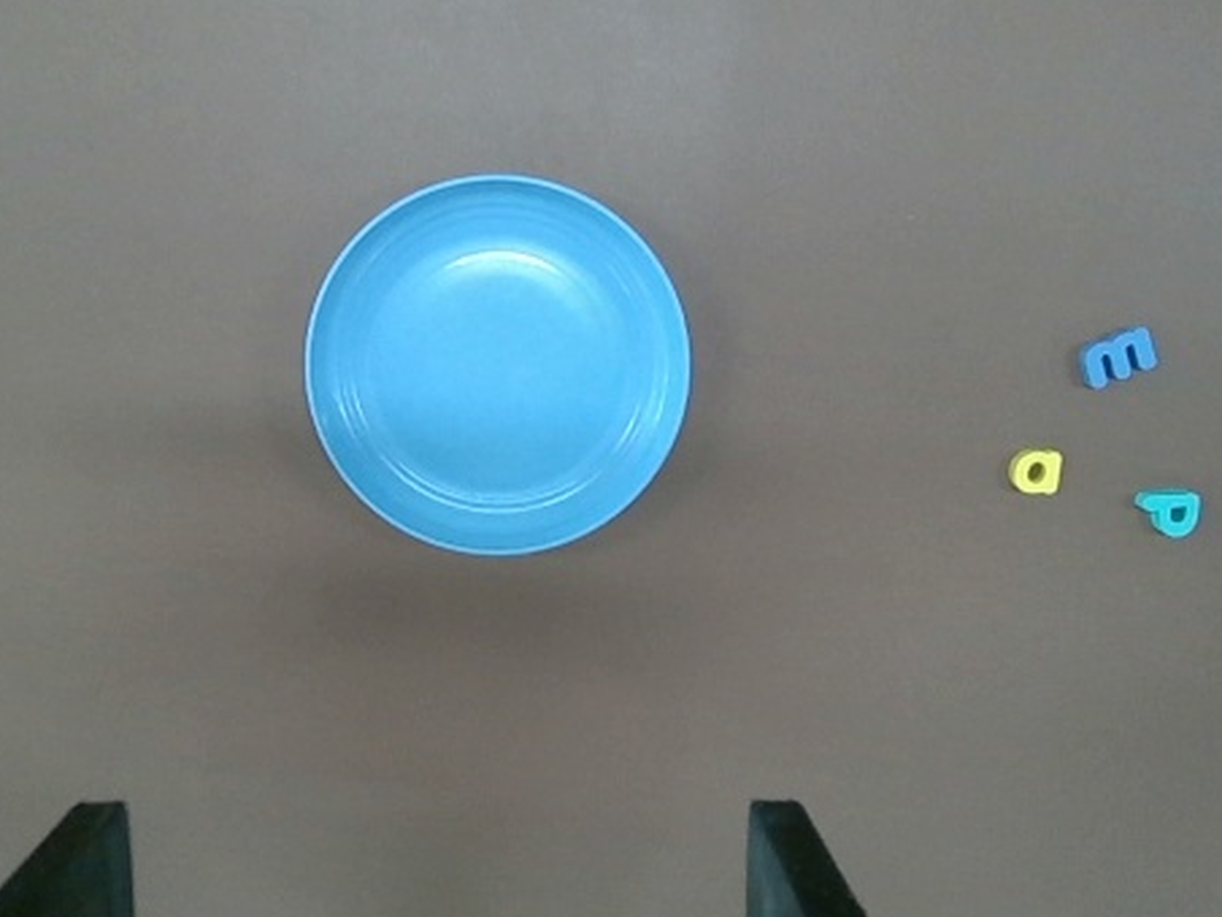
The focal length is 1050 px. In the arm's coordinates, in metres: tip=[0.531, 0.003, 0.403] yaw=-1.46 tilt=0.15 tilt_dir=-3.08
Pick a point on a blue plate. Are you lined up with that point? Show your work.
Blue plate: at (496, 361)
Where the gripper would land: (494, 369)
Offset right in the picture ≈ 0.001 m
Offset up in the picture ≈ 0.004 m
Picture right, in the arm's axes = (cos(yaw), sin(yaw)) = (cos(-1.46), sin(-1.46)) = (0.111, -0.994)
Picture up, in the arm's axes = (-sin(yaw), cos(yaw)) = (0.994, 0.111)
Move = offset right × picture right + offset up × picture up = 0.001 × (0.111, -0.994) + 0.004 × (0.994, 0.111) = (0.004, -0.001) m
New position = tip + move = (0.531, 0.003) + (0.004, -0.001) = (0.535, 0.002) m
Distance to move = √(0.004² + (-0.001)²) = 0.004 m
Lined up (within 0.02 m)? 0.004 < 0.02, so yes
